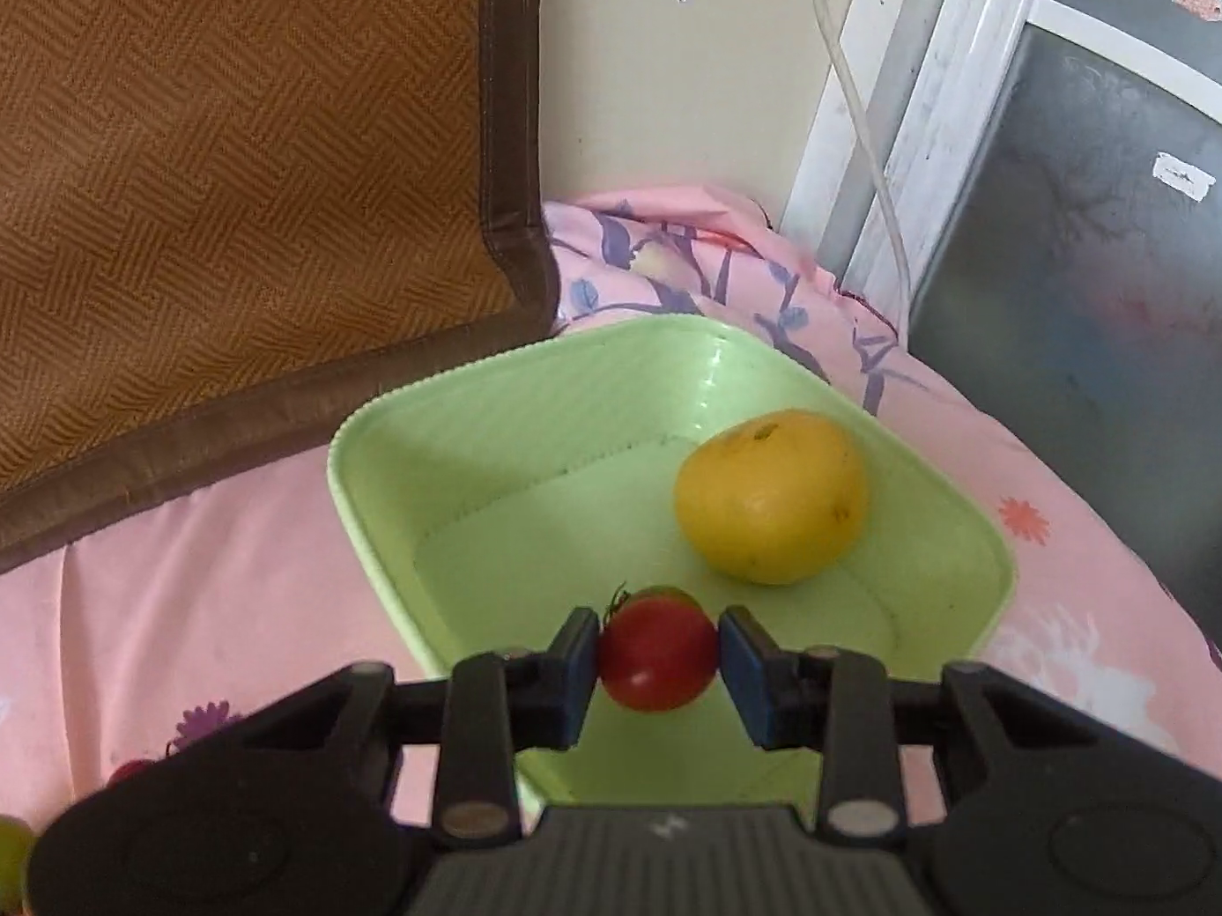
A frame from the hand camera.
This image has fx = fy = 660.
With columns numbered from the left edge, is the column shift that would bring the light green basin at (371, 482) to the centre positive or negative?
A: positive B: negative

A: positive

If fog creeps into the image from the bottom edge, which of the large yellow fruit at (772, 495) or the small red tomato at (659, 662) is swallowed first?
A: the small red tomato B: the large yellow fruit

A: the small red tomato

